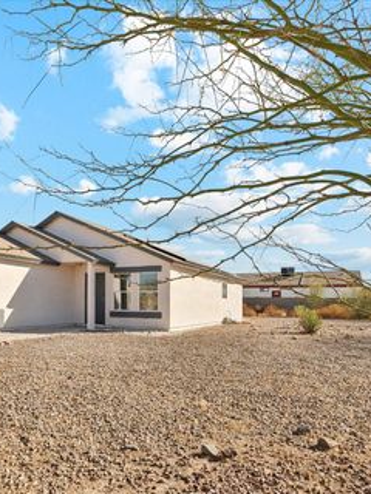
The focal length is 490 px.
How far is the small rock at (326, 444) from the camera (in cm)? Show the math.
Edge pixels: (312, 446), (337, 446)
Real span ≈ 24.7 cm
Apparent span = 337 − 312 = 25 px
Distance = focal length × real span / apparent span = 490 × 24.7 / 25 = 484.1 cm
